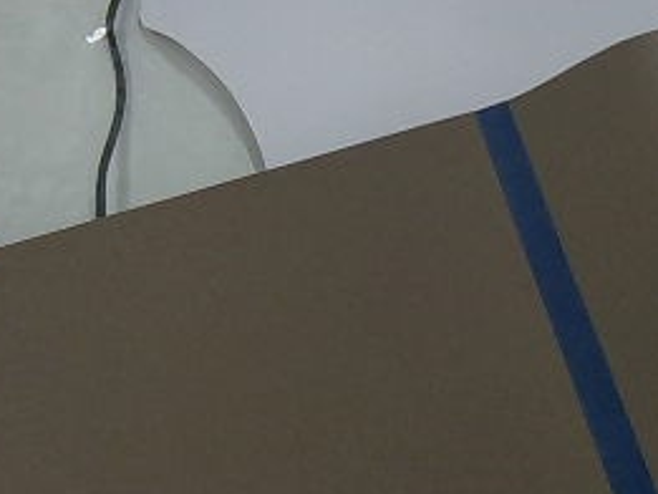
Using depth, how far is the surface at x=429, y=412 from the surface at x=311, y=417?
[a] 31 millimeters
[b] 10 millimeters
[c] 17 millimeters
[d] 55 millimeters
[a] 31 millimeters

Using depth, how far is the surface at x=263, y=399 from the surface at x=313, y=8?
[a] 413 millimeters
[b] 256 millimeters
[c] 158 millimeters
[b] 256 millimeters

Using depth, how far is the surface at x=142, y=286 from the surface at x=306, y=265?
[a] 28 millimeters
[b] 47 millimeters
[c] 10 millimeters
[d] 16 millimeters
[b] 47 millimeters

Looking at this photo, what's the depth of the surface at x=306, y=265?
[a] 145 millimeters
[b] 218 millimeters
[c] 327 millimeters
[c] 327 millimeters

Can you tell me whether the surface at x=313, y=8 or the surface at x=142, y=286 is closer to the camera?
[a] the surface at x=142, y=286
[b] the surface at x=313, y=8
[a] the surface at x=142, y=286

